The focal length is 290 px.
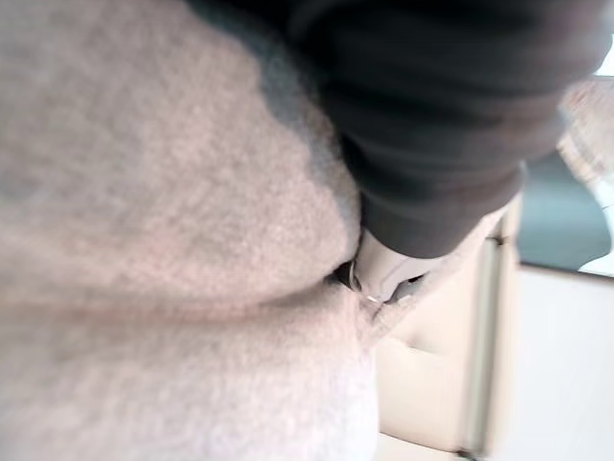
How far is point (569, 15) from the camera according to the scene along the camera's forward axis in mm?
42

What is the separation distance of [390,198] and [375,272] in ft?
0.076

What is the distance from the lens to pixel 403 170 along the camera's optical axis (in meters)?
0.068

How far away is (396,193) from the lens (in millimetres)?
72

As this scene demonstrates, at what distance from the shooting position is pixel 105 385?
6.0 cm

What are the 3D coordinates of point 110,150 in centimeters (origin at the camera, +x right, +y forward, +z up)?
(-3.8, 5.8, 1.5)

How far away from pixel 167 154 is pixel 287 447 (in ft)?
0.260

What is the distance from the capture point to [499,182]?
6.9 cm

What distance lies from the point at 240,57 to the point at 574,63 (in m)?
0.061

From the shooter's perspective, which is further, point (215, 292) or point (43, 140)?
point (215, 292)

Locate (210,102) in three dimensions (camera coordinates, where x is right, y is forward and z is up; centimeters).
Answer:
(-2.0, 6.2, 2.6)

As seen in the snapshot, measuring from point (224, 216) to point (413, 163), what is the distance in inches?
1.74

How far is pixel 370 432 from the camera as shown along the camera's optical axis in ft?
0.309

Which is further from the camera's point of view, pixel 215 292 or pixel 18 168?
pixel 215 292

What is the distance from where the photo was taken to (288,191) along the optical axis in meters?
0.075

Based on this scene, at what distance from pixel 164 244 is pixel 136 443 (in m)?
0.041

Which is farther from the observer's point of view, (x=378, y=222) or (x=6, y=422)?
(x=378, y=222)

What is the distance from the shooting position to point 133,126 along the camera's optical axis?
5.8cm

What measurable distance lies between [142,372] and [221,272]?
0.086ft

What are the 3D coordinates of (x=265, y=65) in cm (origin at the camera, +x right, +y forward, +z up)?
(-0.9, 6.5, 3.5)

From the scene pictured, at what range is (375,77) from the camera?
0.059m
